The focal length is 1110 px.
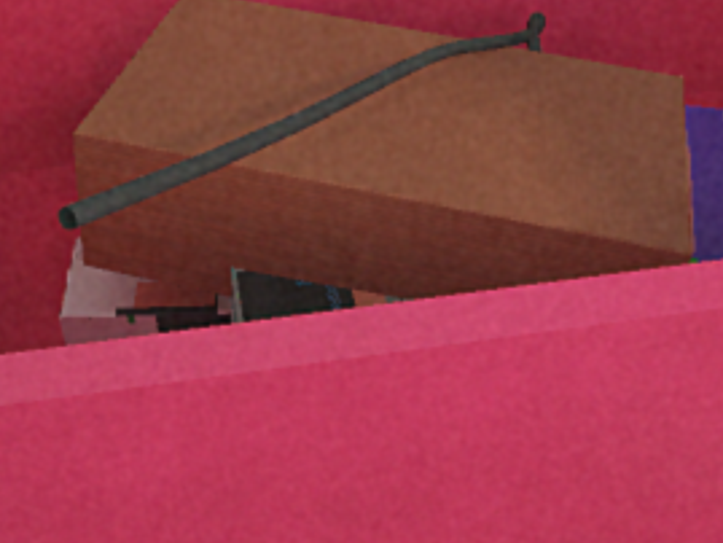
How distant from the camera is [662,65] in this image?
0.55m

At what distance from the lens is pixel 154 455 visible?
0.23 meters

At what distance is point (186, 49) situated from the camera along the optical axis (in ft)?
1.32

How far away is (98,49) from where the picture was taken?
486mm

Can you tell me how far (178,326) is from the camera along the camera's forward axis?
41.1cm

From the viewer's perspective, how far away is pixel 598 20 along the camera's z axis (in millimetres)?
526
